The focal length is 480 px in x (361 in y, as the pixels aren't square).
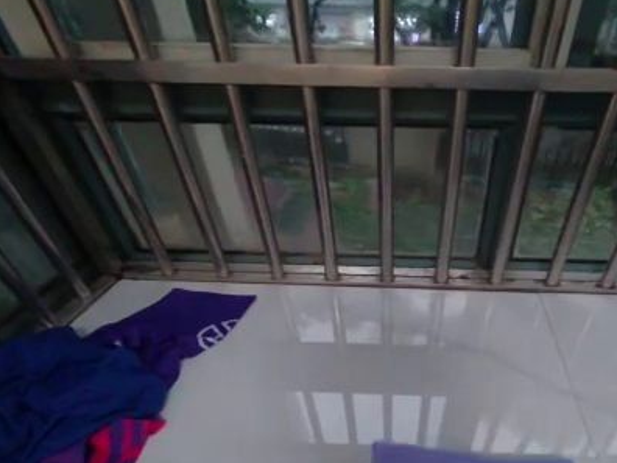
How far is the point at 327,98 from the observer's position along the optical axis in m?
0.750

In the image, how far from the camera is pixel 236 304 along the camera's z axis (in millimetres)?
862

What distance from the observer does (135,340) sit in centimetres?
76.2

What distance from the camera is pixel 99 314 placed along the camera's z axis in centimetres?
86.5

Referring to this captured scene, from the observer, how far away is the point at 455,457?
0.427m

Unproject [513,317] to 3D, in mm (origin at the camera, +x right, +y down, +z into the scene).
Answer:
(399, 212, 883)

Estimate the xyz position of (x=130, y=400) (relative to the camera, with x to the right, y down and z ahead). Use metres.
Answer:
(-0.225, 0.280, 0.614)

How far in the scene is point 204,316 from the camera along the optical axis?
2.704 feet

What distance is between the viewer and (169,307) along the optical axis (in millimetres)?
854

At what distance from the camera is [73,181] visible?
0.933 metres

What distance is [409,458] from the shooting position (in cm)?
42.6

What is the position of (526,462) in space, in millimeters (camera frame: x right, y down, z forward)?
(223, 314, 417)
